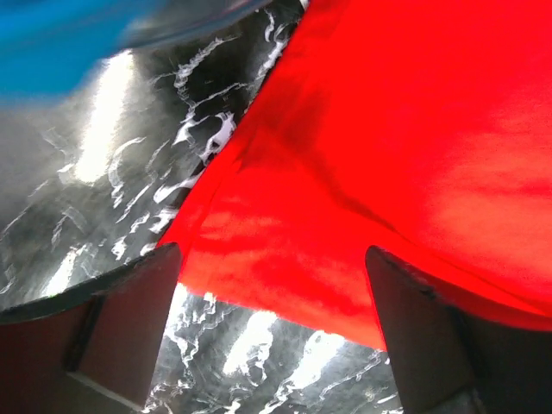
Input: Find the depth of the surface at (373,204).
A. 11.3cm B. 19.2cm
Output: B
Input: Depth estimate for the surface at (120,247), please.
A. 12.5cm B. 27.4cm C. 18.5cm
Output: C
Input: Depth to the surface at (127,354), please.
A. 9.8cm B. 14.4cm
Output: A
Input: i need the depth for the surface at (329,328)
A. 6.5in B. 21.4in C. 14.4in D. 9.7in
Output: D
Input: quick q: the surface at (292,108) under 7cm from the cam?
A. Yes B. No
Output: B
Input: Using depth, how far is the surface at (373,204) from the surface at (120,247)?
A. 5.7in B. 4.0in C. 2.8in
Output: A
